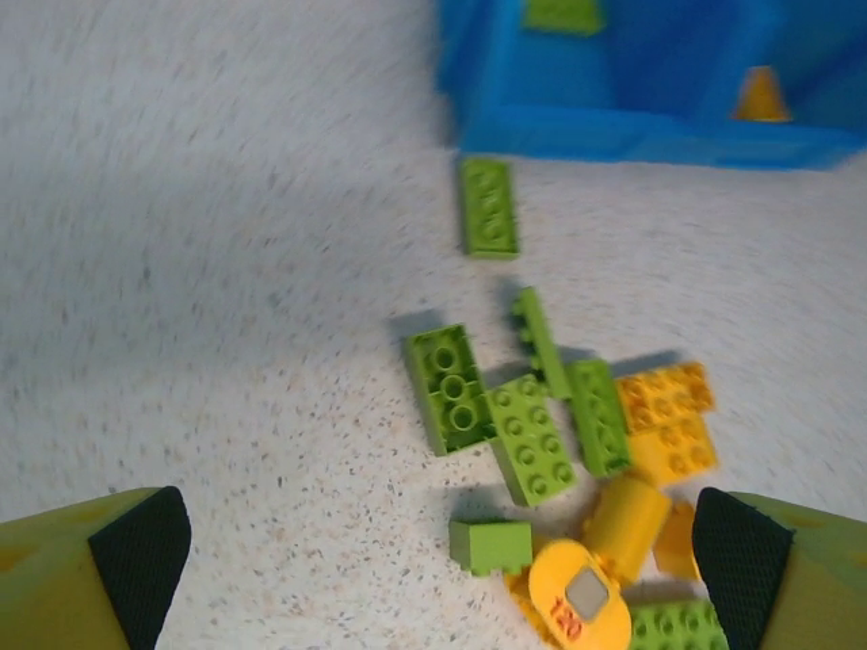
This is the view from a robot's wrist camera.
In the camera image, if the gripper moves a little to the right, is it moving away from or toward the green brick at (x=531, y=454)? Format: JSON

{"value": "toward"}

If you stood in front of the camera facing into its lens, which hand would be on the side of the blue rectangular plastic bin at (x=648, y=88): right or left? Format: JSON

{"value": "left"}

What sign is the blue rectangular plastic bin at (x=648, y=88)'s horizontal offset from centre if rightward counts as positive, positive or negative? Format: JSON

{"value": "positive"}

